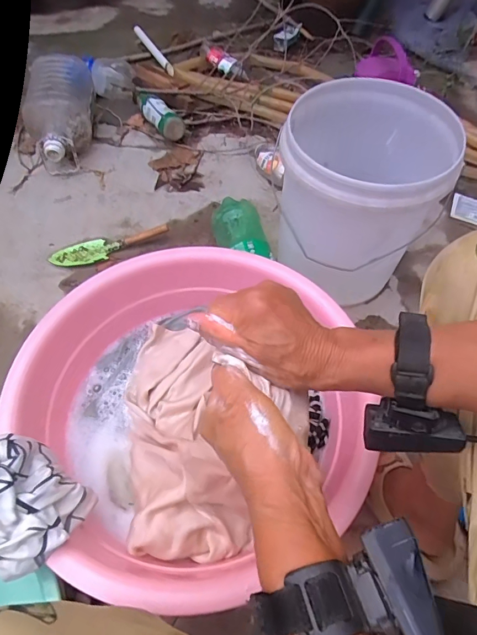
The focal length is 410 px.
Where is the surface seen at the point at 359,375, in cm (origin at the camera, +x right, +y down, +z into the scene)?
(9.0, 4.3, 30.3)

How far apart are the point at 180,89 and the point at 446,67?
0.903m

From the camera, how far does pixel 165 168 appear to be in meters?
1.040

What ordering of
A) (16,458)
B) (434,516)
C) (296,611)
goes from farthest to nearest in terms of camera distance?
(434,516) → (16,458) → (296,611)

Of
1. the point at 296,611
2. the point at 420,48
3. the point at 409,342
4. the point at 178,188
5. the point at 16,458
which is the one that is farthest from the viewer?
the point at 420,48

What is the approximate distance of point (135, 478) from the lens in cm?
56.4

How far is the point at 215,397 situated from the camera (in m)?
0.306

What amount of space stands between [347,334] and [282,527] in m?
0.151

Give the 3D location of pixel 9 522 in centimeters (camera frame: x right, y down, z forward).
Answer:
(-23.2, 20.8, 41.2)

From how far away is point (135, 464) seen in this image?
0.573 meters

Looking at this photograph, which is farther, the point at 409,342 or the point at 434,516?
the point at 434,516

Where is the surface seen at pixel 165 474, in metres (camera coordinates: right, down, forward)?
(-0.097, 0.208, 0.539)

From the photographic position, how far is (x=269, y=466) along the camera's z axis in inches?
10.15

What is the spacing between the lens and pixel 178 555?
50.0 centimetres

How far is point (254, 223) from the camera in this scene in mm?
843

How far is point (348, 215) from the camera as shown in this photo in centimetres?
61.6

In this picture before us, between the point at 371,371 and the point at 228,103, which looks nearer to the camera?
the point at 371,371

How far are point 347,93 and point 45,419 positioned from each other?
723 mm

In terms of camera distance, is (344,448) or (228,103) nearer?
(344,448)

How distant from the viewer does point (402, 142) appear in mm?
753

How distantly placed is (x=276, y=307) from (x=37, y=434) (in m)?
0.438

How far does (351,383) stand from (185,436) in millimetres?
341

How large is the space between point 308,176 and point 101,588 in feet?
1.893
